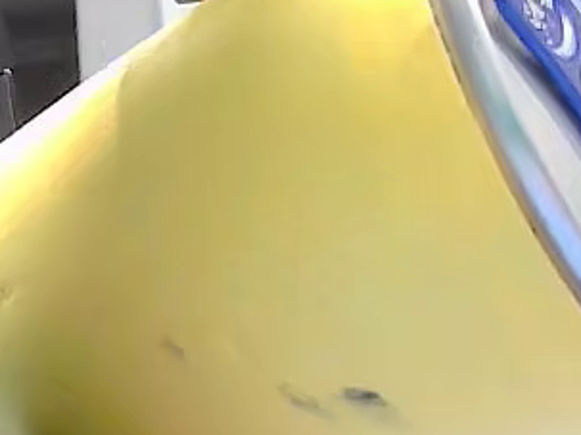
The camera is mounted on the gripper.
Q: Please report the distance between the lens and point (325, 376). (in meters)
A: It's roughly 0.136m from the lens.
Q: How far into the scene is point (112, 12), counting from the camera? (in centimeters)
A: Close to 267.1cm.
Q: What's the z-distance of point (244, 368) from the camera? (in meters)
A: Close to 0.138m.
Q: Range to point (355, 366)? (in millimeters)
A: 135mm from the camera.
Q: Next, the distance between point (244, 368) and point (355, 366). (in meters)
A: approx 0.012m
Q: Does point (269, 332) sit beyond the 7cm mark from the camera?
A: yes
